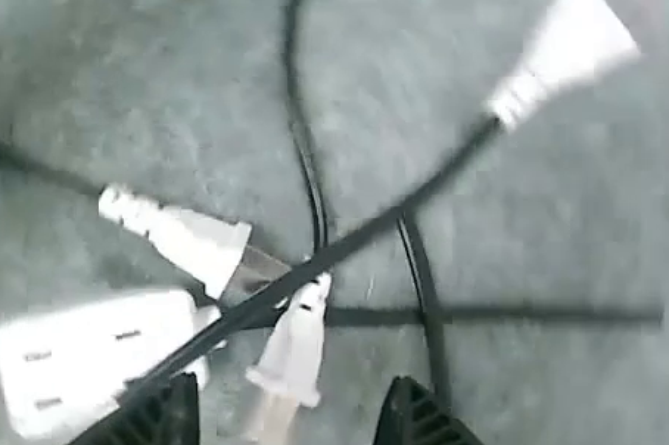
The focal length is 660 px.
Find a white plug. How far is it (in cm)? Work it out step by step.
Position in the image: (285, 373)
Edge pixels: (259, 360), (320, 366)
Apparent span = sqrt((320 - 259)^2 + (366 - 360)^2) = 61 px
Physical span ≈ 1.7 cm
Depth = focal length * physical span / apparent span = 660 * 1.7 / 61 = 18.4 cm
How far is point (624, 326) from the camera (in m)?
0.207
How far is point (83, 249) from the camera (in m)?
0.181
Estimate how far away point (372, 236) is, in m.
0.191
